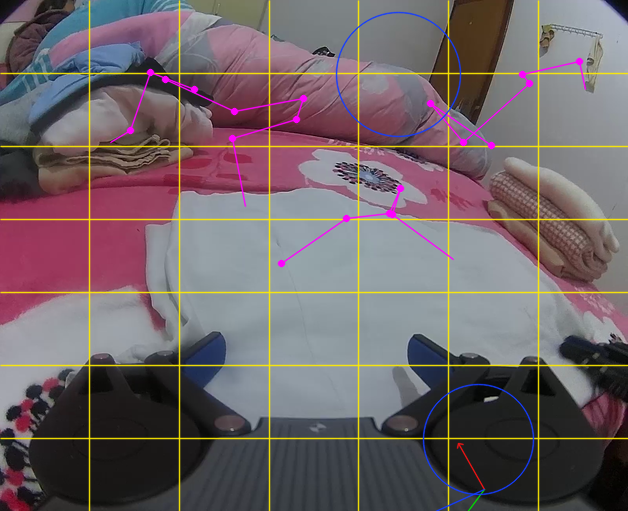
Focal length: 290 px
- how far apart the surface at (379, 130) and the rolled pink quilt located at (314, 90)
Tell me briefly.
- Somewhere around 22.1 cm.
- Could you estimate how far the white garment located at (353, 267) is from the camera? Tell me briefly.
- The white garment located at (353, 267) sits about 22.9 cm away.
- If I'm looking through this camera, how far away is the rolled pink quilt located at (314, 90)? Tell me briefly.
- I'd estimate 55.9 cm.
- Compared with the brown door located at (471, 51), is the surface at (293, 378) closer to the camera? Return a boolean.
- true
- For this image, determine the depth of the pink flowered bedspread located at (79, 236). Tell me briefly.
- I'd estimate 18.0 cm.
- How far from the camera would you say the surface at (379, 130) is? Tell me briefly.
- Somewhere near 69.8 cm.
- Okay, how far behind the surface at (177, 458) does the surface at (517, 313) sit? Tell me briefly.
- Something like 18.9 cm.
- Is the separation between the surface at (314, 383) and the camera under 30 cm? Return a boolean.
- true
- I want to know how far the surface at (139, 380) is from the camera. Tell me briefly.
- Its depth is about 7.8 cm.
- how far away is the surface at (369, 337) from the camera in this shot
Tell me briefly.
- Somewhere near 17.6 cm.
